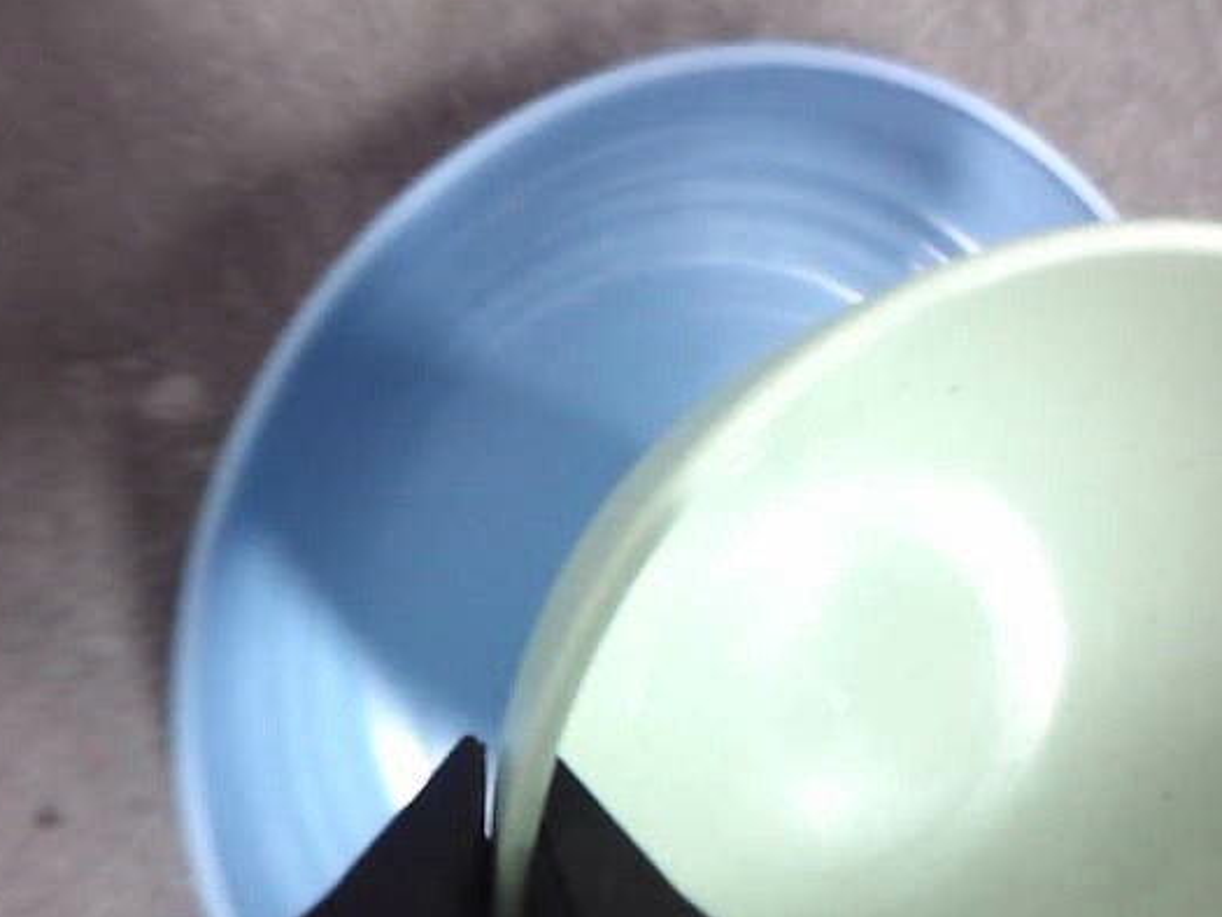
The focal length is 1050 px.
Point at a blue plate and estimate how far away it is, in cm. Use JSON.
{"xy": [659, 222], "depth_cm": 18.6}
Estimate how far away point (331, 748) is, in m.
0.177
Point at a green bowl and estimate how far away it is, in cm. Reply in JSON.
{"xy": [883, 650], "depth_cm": 16.1}
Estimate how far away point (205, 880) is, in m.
0.161
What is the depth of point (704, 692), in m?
0.154
